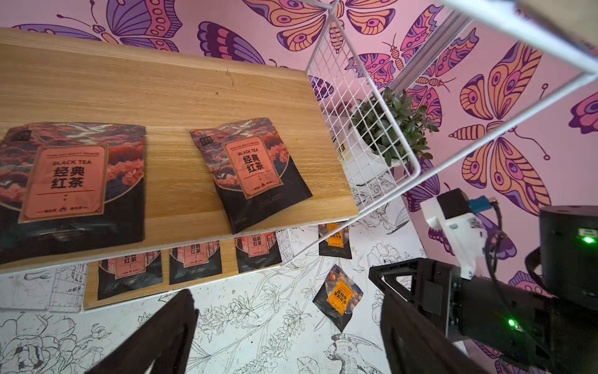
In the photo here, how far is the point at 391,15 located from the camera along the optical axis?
1.574 ft

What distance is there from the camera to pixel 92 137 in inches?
5.96

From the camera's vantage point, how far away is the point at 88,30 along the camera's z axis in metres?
0.368

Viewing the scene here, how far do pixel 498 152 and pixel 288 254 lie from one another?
19.01 inches

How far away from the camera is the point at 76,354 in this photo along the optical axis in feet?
0.879

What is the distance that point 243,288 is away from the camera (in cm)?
36.6

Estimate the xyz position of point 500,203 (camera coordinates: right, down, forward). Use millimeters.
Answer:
(444, 40, 440)

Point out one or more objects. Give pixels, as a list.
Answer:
- white wire-and-wood shelf (161, 91)

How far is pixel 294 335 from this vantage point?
361 millimetres

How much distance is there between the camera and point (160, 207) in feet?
0.479

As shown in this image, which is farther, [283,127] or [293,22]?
[293,22]

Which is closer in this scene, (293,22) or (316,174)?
(316,174)

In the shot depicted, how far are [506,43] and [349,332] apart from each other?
0.619m

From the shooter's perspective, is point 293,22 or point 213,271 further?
point 293,22

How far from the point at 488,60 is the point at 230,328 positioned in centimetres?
70.8

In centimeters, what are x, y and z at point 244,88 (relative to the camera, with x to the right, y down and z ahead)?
(-5.0, -9.8, 23.4)

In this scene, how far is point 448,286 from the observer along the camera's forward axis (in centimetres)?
19.2

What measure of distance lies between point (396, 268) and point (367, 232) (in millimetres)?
267
